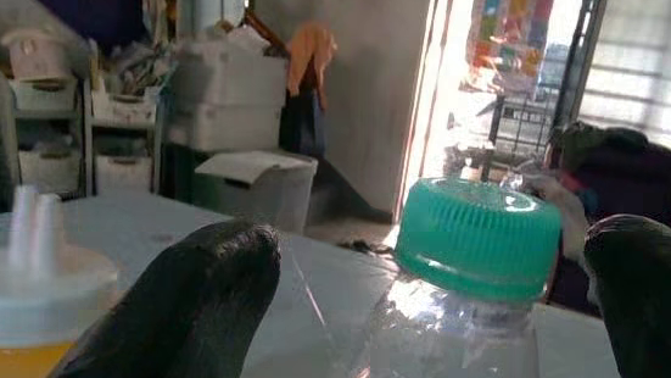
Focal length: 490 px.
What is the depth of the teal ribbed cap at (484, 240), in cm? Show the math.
Real span ≈ 3.0 cm
Endpoints: (402, 217), (553, 260)
Span in pixels = √((553 - 402)² + (260 - 217)²) = 157 px
Depth = focal length × real span / span in pixels = 490 × 3.0 / 157 = 9.4 cm
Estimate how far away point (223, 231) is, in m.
0.084
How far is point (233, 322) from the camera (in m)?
0.077
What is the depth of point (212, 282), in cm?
6.9
